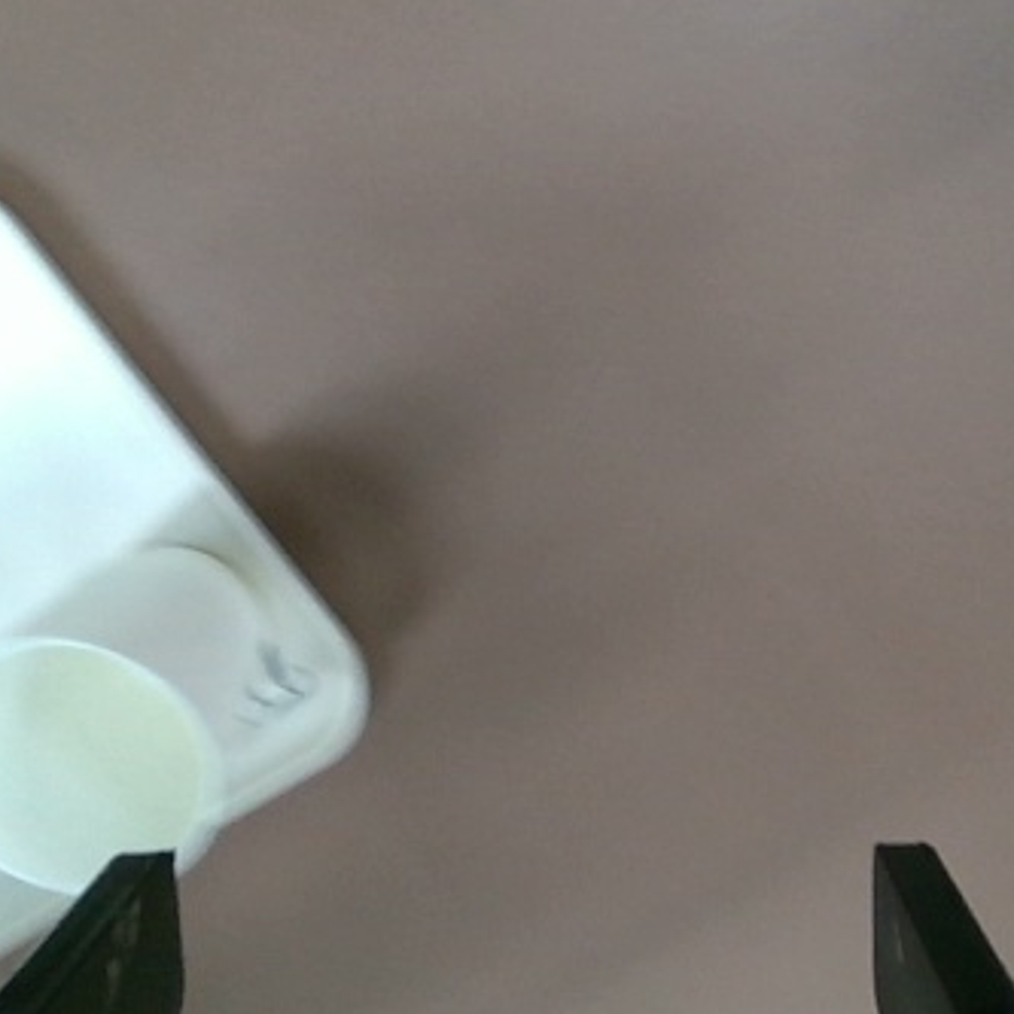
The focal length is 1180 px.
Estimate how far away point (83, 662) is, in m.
0.303
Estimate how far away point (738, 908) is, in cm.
40.6
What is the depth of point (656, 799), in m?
0.393
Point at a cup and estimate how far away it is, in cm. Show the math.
Location: (65, 744)
Endpoints: (41, 619), (189, 860)
Size in pixels = sqrt((189 - 41)^2 + (860 - 619)^2) = 283 px
True size ≈ 7.3 cm
Distance = focal length * true size / size in pixels = 1180 * 7.3 / 283 = 30.4 cm
